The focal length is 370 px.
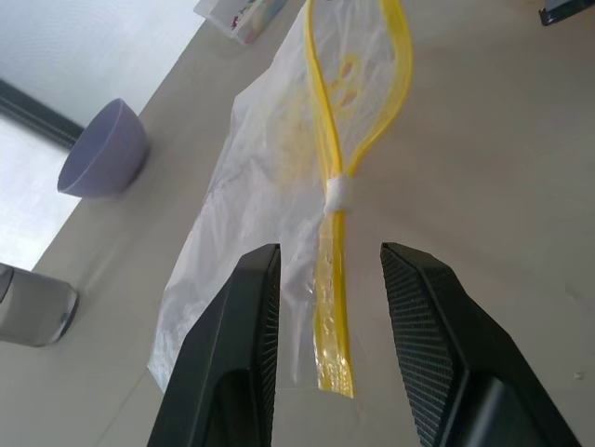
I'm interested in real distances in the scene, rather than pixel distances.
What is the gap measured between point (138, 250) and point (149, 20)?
548 mm

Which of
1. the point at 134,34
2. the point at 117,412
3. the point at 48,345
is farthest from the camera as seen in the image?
the point at 134,34

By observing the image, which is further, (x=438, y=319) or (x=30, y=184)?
(x=30, y=184)

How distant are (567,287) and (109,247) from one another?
508 mm

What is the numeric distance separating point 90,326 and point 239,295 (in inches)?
16.88

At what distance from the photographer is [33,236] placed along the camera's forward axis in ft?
2.583

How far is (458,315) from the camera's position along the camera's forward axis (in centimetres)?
6.7

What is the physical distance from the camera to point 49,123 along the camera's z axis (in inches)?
28.59

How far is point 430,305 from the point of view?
6.9 cm

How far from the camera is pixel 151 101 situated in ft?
2.516

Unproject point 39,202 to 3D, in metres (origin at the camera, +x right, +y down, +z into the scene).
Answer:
(-0.543, -0.050, 0.770)

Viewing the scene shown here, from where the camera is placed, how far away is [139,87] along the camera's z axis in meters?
0.779

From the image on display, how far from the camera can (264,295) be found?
0.072 metres

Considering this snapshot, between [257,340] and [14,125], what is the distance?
85.8cm

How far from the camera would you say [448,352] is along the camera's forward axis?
62 mm

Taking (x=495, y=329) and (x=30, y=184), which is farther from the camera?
(x=30, y=184)

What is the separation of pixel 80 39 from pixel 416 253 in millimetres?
845

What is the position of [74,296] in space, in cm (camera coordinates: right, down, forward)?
(-27.3, 8.7, 44.9)

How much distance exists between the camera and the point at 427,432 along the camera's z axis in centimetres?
7.1

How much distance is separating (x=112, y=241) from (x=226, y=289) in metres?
0.490

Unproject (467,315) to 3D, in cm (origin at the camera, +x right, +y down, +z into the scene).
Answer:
(3.1, 1.6, 6.7)

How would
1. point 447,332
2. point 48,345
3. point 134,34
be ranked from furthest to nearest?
1. point 134,34
2. point 48,345
3. point 447,332
